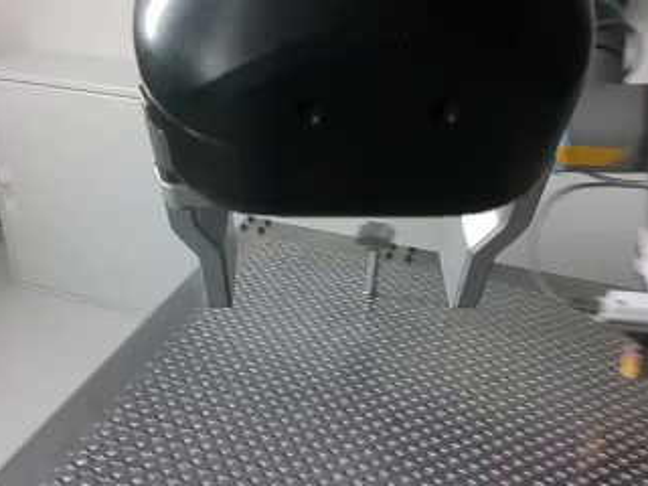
Next: the point at (322, 367) or the clip at (373, 260), which is closer to the camera? -> The point at (322, 367), by the look of it.
Depth-wise, which is further back, the point at (563, 150) or the point at (9, 302)? -> The point at (9, 302) is deeper.
Find the distance between the point at (292, 339) and the camera. -> Depth: 74.9 cm.
I'm trying to tell which is farther from the camera, the point at (476, 381) or the point at (219, 454). -> The point at (476, 381), it's more distant.
Depth estimate for the point at (557, 418), please. -> That's 66.1 cm.
How much is the distance from the point at (557, 418) to the clip at (373, 260)? -> Roughly 28.8 cm.
